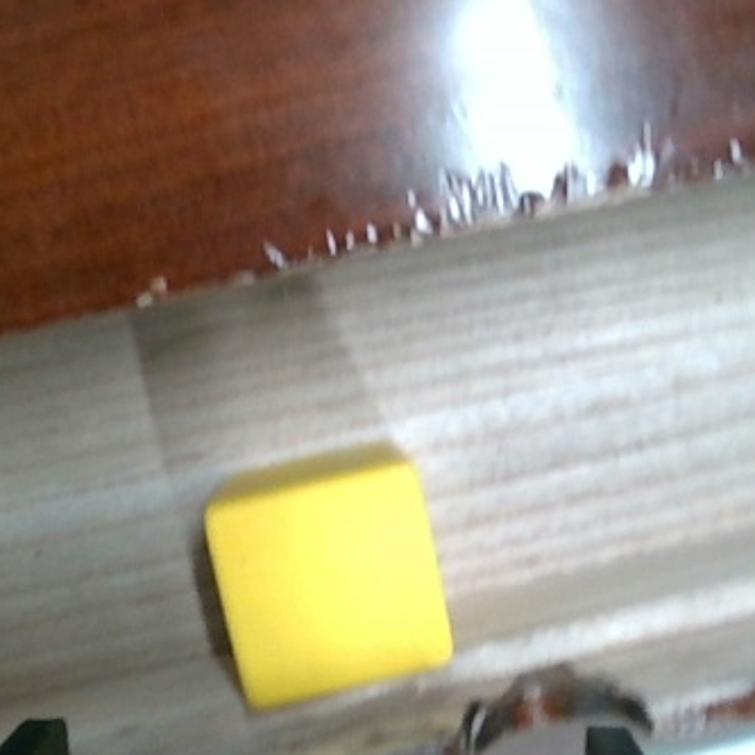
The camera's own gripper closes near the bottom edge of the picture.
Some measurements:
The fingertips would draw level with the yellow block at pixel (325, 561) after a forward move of 4.4 cm.
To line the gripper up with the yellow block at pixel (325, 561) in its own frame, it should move 0.5 cm left and 2.4 cm up.
